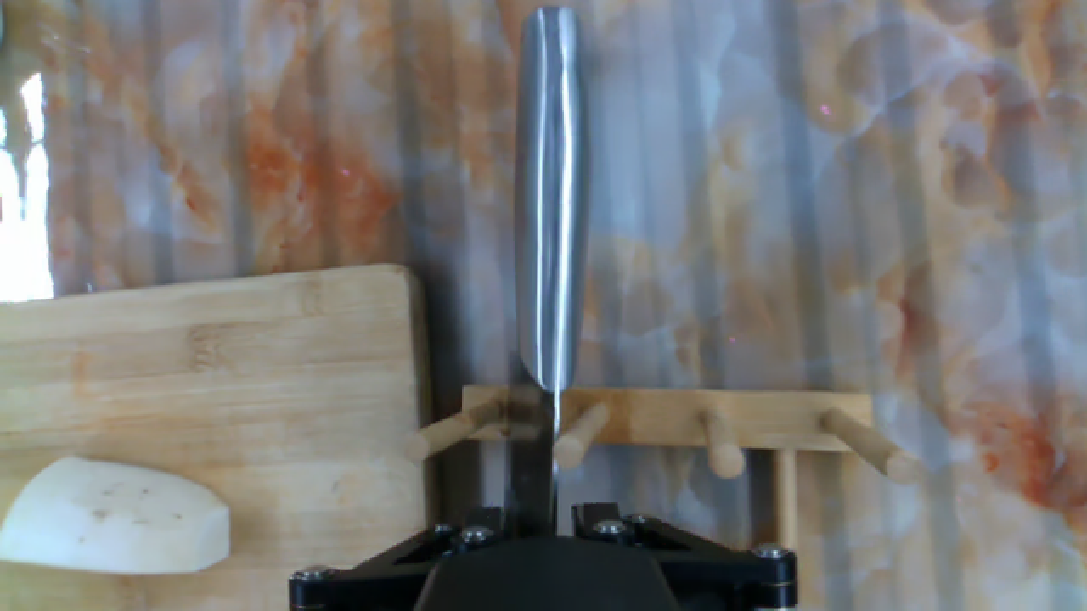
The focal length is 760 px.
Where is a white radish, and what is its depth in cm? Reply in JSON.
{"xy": [104, 516], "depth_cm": 30.1}
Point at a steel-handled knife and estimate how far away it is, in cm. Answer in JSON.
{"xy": [549, 218], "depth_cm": 22.9}
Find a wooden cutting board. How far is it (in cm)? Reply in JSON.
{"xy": [240, 384], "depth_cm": 32.5}
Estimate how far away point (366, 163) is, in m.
0.337
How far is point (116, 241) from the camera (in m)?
0.356
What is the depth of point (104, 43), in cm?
36.1
